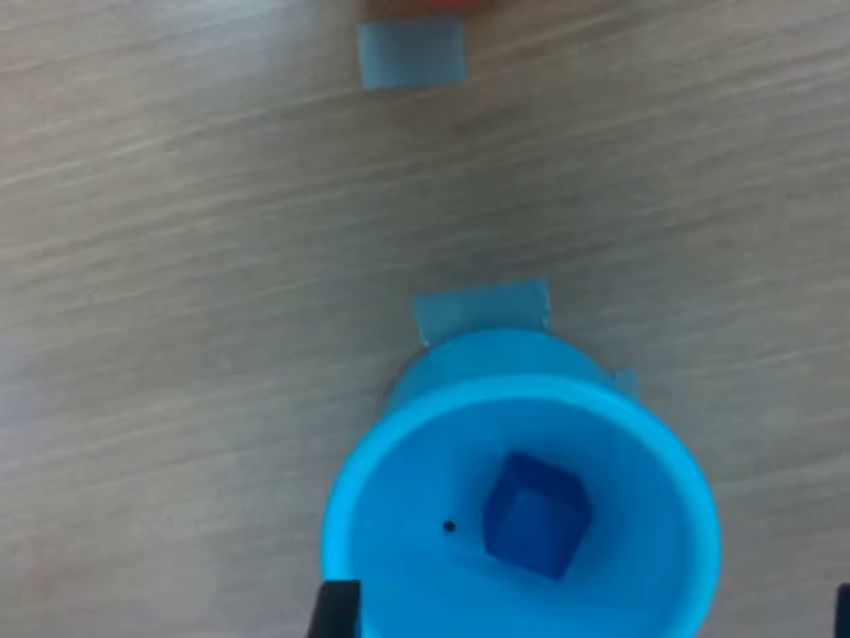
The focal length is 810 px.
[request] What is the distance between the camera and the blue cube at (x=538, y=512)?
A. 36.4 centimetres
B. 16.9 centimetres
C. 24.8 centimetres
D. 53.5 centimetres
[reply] C. 24.8 centimetres
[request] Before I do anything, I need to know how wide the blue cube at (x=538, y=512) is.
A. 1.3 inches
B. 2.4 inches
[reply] A. 1.3 inches
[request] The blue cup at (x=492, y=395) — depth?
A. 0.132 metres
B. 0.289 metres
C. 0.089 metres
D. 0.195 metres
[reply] D. 0.195 metres
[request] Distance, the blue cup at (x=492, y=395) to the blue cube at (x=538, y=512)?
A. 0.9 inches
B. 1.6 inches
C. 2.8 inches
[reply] C. 2.8 inches
